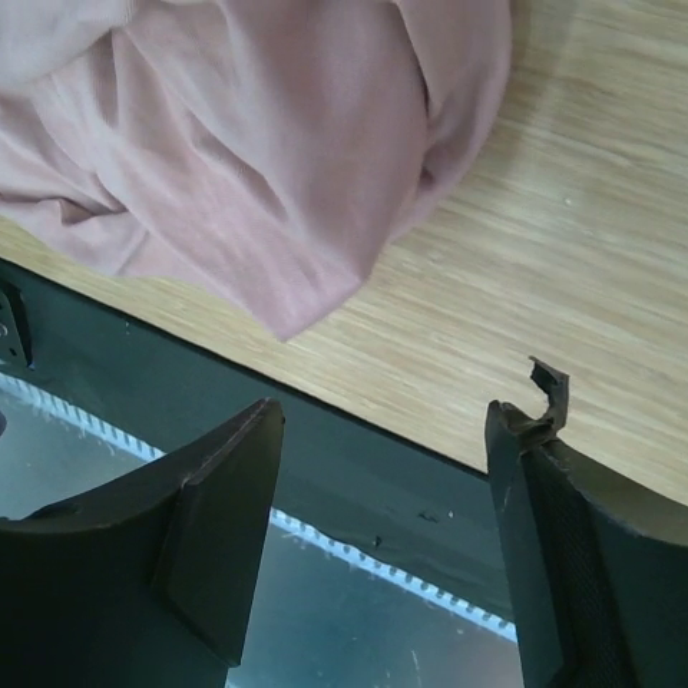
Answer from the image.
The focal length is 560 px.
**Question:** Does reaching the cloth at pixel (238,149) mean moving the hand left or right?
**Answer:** Left.

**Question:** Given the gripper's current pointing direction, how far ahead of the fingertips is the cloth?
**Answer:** 5.6 centimetres.

